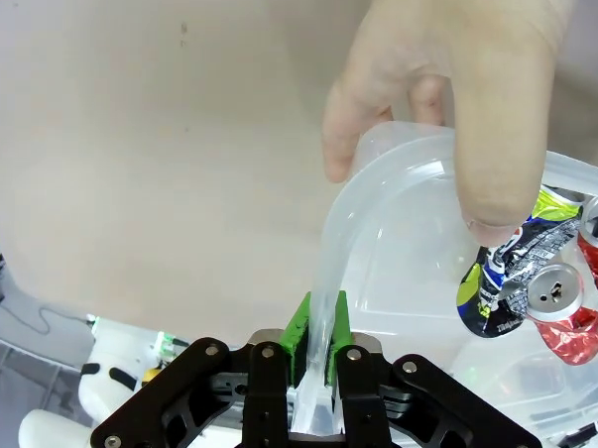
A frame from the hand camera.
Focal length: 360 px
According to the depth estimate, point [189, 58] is 26.6 cm from the camera.
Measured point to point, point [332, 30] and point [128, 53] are 17.3 cm apart.
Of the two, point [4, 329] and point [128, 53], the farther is point [4, 329].
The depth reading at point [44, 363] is 253.5 cm.
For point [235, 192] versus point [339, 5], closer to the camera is point [339, 5].
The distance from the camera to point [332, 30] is 25.0 cm.
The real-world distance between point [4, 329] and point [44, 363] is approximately 49.3 cm.
